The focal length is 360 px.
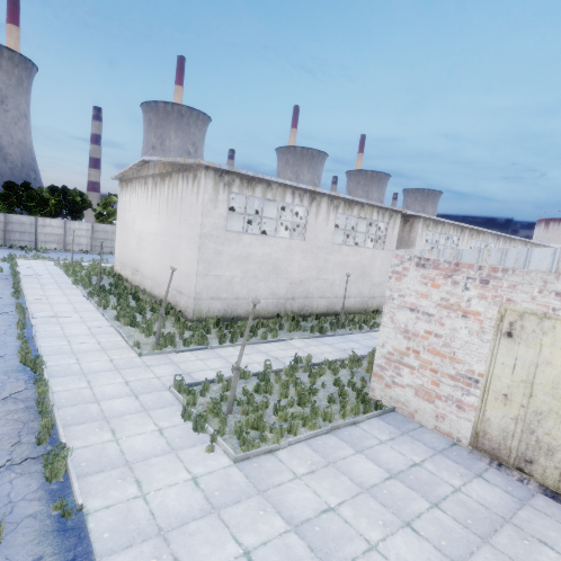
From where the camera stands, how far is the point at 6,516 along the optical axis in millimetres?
5768

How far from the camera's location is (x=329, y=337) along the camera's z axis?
19.4 metres

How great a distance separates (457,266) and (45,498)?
35.5 feet

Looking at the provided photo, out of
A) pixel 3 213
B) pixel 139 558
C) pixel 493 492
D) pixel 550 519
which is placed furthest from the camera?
pixel 3 213

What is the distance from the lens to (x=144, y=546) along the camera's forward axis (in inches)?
219

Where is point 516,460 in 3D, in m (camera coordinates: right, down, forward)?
(5.81, 4.44, 8.92)

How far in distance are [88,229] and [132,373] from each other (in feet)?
127

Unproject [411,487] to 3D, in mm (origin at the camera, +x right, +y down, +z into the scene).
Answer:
(2881, 4553, 7906)

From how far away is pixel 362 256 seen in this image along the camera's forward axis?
25.9 metres

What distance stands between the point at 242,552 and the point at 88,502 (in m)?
2.90

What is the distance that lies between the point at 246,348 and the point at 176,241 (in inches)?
324

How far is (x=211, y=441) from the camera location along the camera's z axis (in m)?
8.51

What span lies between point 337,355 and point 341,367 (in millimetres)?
1756

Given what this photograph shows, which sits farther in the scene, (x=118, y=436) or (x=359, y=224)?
(x=359, y=224)

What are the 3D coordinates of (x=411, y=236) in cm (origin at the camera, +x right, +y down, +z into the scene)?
(1078, -365, 2998)

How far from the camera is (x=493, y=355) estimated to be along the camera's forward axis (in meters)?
9.39

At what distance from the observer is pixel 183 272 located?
1957 centimetres

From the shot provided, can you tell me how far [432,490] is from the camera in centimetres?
788

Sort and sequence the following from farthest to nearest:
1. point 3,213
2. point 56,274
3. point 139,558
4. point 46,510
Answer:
point 3,213, point 56,274, point 46,510, point 139,558

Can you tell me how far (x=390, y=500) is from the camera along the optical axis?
24.2ft

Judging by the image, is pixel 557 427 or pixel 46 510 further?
pixel 557 427

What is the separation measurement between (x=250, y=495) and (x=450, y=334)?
22.6ft

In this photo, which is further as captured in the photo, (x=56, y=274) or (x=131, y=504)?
(x=56, y=274)
